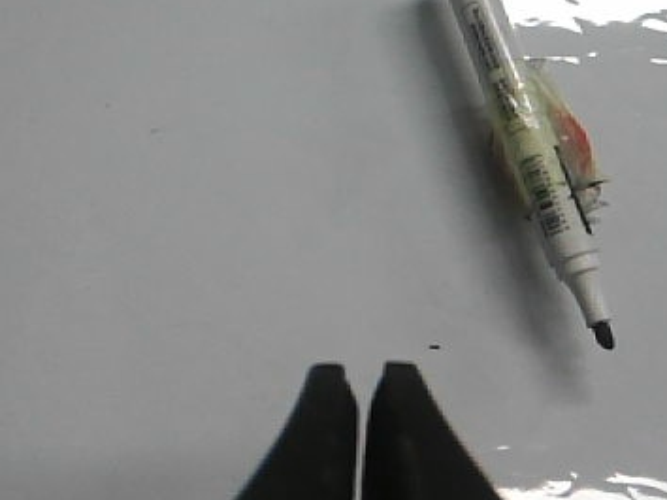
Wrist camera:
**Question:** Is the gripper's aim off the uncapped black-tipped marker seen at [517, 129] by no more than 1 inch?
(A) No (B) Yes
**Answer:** A

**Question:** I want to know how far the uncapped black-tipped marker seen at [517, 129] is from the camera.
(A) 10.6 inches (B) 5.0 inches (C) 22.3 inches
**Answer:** A

